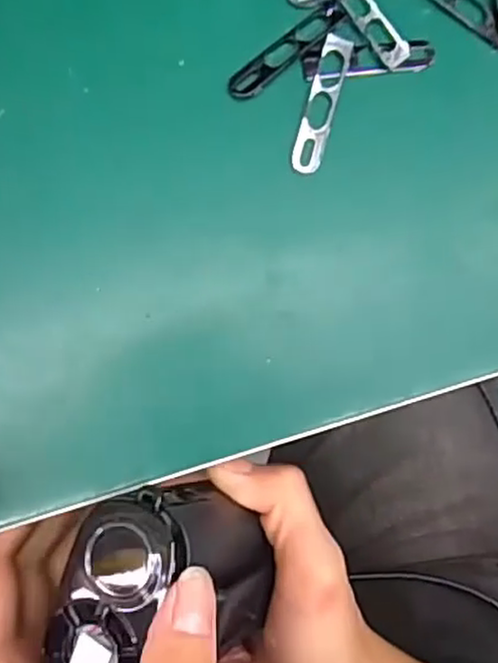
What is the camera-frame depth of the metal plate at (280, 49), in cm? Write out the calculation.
Opposite edges: (231, 97), (340, 11)
Actual size across the view: about 4.4 cm
Size in the image = sqrt((340 - 231)^2 + (97 - 11)^2) = 139 px
Focal length: about 700 px
Distance from the camera = focal length * actual size / size in the image = 700 * 4.4 / 139 = 22.2 cm
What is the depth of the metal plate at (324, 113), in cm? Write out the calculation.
Opposite edges: (340, 37), (300, 174)
Actual size across the view: about 4.6 cm
Size in the image = sqrt((340 - 300)^2 + (174 - 37)^2) = 143 px
Distance from the camera = focal length * actual size / size in the image = 700 * 4.6 / 143 = 22.5 cm
